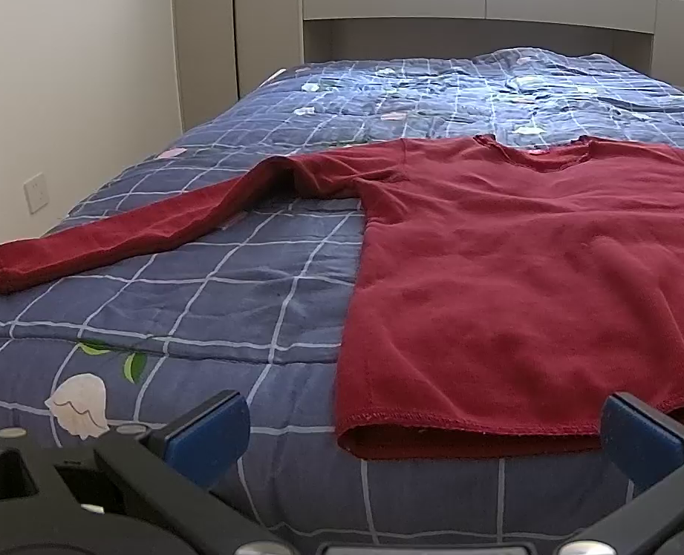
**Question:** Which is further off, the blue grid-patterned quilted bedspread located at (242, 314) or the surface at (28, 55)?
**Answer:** The surface at (28, 55).

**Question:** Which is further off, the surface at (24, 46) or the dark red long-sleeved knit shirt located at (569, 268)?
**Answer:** The surface at (24, 46).

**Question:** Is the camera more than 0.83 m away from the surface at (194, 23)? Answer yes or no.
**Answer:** Yes.

